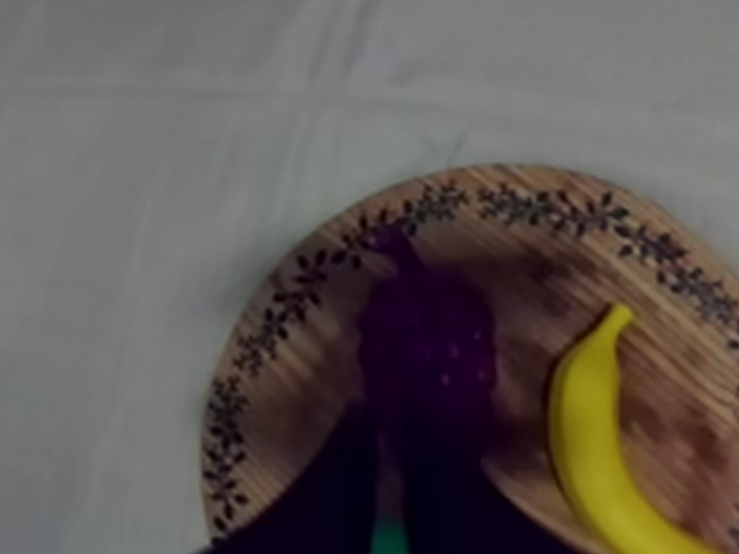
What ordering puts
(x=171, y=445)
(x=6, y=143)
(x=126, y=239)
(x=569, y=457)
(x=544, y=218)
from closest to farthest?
(x=569, y=457), (x=544, y=218), (x=171, y=445), (x=126, y=239), (x=6, y=143)

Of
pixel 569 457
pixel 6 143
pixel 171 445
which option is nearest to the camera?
pixel 569 457

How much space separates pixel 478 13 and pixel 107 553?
38.3cm

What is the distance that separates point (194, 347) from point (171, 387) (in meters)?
0.026

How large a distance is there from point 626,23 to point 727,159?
9.8cm

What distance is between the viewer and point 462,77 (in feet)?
1.193

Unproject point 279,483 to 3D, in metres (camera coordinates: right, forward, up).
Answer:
(-0.047, 0.336, -0.106)

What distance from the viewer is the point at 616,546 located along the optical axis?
275 millimetres

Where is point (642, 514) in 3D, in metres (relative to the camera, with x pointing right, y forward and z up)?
(0.121, 0.274, -0.108)

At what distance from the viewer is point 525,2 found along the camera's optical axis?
365 millimetres

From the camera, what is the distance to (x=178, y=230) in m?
0.381

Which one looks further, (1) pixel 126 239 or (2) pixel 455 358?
(1) pixel 126 239

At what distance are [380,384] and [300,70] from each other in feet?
0.637

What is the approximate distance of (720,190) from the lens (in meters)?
0.324

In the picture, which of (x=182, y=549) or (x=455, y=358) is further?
(x=182, y=549)

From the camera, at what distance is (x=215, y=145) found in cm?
38.7

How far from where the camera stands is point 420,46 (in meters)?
0.372

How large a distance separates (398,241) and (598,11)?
179mm

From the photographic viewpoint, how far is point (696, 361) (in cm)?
30.4

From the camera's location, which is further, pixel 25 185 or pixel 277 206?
pixel 25 185

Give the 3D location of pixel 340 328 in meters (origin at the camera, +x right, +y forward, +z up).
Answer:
(-0.015, 0.345, -0.026)

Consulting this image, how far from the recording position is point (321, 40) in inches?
15.19

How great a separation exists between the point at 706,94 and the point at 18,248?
43.2cm
